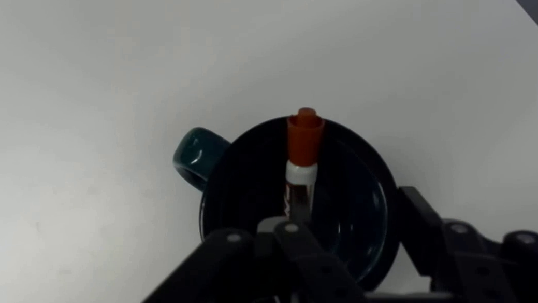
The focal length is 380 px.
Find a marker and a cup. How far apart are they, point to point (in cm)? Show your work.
Marker: at (304, 123), depth ≈ 19.0 cm
Cup: at (235, 171), depth ≈ 19.7 cm
Gap in the image plane ≈ 4.3 cm
Depth gap = 19.7 - 19.0 = 0.7 cm
Distance = √(gap in the image plane² + depth gap²) = √(4.3² + 0.7²) = 4.4 cm
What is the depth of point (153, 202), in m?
0.27
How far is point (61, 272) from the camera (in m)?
0.26
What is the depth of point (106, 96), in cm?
28.7
